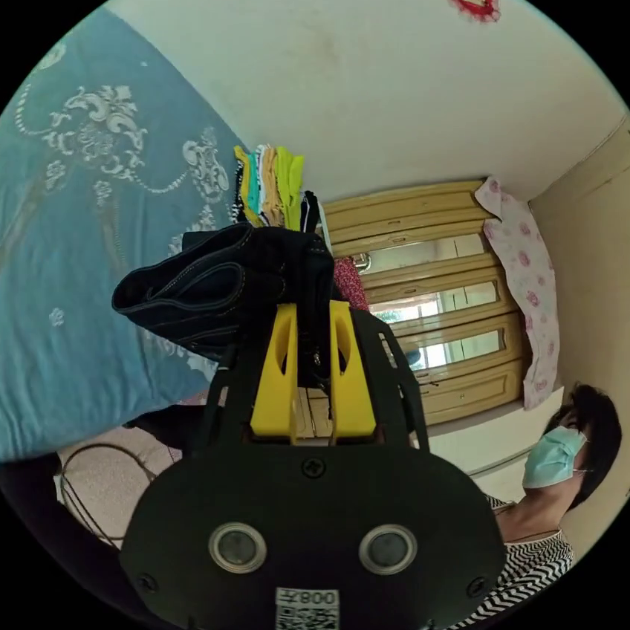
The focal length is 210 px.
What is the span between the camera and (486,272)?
1.512 meters

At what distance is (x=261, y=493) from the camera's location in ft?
0.137

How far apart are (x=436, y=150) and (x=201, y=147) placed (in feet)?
5.109

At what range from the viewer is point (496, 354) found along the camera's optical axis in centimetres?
155.0

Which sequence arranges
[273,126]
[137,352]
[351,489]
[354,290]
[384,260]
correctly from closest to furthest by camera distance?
1. [351,489]
2. [137,352]
3. [273,126]
4. [354,290]
5. [384,260]

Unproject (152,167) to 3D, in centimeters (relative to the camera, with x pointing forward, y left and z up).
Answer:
(39.5, 47.0, 42.3)

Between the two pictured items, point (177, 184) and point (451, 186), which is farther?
point (451, 186)

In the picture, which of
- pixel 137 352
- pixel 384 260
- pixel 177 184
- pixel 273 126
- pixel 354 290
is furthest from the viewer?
pixel 384 260

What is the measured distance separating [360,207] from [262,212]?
3.932 feet

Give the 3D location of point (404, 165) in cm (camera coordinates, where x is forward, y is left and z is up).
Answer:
(129.5, -70.6, 116.7)

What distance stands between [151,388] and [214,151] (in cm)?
94.1

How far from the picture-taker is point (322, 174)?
1.381 m

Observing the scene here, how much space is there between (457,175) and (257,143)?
1717 mm

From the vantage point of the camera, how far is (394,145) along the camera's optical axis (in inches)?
42.90

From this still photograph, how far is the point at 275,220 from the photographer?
891mm

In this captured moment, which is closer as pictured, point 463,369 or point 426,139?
point 426,139

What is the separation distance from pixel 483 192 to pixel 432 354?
164.3 cm

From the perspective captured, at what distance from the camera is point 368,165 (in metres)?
1.303

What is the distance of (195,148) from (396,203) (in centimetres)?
163.1

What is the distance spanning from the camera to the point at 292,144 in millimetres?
1024

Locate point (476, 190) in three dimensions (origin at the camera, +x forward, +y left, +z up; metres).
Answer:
(1.400, -1.535, 1.165)

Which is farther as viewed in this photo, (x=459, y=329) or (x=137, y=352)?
(x=459, y=329)

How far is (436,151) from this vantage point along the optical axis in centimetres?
111.0
